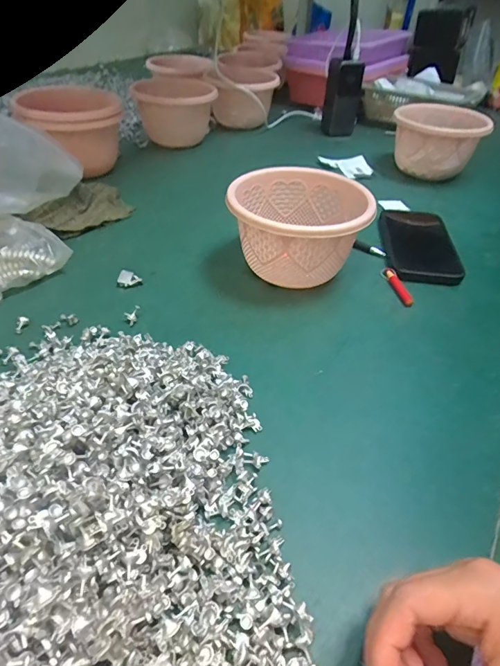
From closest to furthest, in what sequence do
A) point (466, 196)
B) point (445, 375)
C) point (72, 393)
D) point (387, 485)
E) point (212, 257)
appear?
point (72, 393) → point (387, 485) → point (445, 375) → point (212, 257) → point (466, 196)

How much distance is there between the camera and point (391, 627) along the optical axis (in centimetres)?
18.0

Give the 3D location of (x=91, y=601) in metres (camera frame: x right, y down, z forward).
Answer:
(-0.074, 0.125, 0.195)

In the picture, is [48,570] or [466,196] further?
[466,196]

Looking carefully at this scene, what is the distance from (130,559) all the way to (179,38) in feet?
7.649

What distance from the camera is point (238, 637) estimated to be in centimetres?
20.4

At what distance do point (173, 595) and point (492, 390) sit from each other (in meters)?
0.296

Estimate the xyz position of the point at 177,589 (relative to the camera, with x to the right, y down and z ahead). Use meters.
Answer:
(-0.038, 0.136, 0.223)

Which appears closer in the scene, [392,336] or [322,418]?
[322,418]

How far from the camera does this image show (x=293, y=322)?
0.409m

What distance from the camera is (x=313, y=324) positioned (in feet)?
1.347

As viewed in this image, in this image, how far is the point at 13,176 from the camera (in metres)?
0.414

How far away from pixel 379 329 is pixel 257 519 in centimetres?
23.0

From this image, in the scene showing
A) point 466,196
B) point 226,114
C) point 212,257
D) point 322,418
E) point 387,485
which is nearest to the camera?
point 387,485

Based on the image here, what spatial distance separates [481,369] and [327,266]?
0.552 ft

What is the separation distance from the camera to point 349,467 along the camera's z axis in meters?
0.301

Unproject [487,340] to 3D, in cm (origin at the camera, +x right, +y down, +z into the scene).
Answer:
(22.9, 0.7, 40.4)

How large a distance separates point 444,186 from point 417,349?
38.8cm

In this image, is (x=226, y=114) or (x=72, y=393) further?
(x=226, y=114)

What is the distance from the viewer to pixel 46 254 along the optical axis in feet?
1.438

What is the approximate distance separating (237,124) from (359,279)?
486 millimetres

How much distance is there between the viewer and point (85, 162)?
0.590 m

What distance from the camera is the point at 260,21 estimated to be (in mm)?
1845
